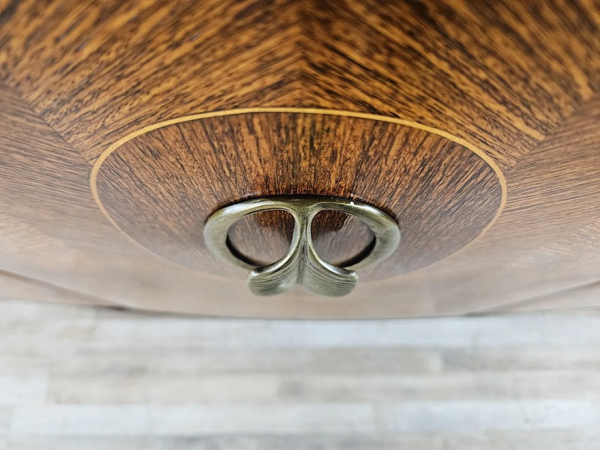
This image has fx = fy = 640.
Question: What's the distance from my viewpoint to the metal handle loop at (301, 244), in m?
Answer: 0.223 meters

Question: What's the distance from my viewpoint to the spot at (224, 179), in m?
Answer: 0.200 meters

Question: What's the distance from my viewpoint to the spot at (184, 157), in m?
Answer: 0.189 meters

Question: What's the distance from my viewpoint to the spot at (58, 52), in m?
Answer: 0.154 meters

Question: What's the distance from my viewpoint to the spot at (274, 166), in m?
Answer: 0.192 meters

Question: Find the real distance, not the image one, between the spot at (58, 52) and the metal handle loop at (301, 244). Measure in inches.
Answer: 4.0 inches

